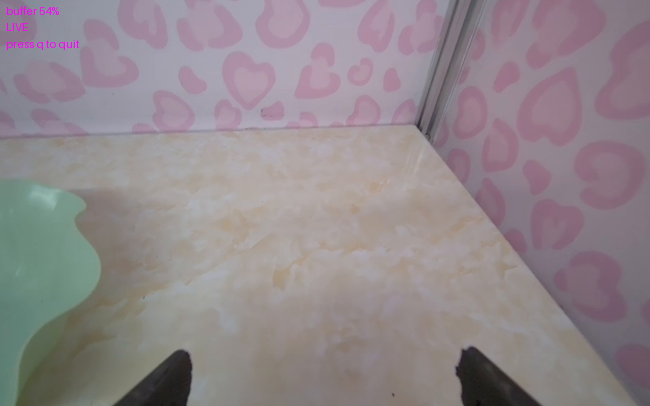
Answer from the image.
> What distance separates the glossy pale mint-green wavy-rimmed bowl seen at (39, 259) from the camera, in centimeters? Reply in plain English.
The camera is 20.3 centimetres from the glossy pale mint-green wavy-rimmed bowl seen at (39, 259).
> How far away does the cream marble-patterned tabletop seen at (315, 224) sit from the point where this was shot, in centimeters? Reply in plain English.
Maybe 28.9 centimetres.
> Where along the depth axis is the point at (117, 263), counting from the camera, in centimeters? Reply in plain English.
It's about 23.7 centimetres away.
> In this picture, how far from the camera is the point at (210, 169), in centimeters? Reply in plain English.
About 33.9 centimetres from the camera.
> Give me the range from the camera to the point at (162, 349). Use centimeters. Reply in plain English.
About 19.3 centimetres from the camera.
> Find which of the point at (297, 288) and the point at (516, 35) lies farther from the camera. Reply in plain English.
Looks like the point at (516, 35).
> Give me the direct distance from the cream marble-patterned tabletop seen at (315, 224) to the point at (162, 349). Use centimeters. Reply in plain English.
16.2 centimetres
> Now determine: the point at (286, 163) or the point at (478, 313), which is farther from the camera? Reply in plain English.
The point at (286, 163).
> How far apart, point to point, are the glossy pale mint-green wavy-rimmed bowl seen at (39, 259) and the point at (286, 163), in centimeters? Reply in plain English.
It's about 24.3 centimetres.
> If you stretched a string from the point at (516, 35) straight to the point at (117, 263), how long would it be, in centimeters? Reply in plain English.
Straight line: 48.3 centimetres.
